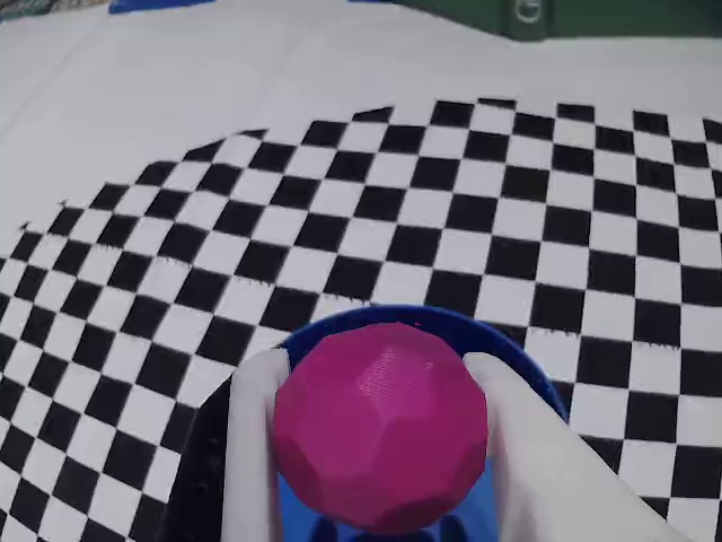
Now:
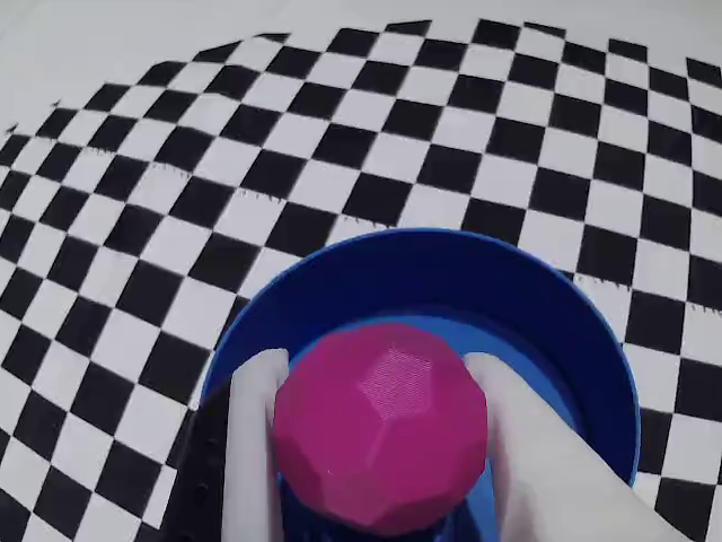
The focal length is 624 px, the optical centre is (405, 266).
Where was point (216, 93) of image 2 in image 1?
[206, 190]
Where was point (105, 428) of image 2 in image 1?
[134, 485]
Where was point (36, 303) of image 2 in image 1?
[64, 382]
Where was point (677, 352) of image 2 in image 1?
[626, 386]
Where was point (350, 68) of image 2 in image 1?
[322, 159]
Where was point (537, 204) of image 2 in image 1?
[492, 270]
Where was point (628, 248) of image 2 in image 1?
[576, 301]
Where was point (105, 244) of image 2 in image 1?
[121, 330]
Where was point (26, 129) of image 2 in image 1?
[38, 227]
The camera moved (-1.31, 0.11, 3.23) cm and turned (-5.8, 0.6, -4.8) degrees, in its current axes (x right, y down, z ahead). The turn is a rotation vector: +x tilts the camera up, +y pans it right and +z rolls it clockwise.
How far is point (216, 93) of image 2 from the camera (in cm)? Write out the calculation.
Same point in image 1: (206, 190)
Lens distortion: too large to triangulate
Depth by eye ~ 24.2 cm
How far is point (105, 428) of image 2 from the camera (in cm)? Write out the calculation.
Same point in image 1: (134, 485)
Lens distortion: too large to triangulate
Depth by eye ~ 16.8 cm
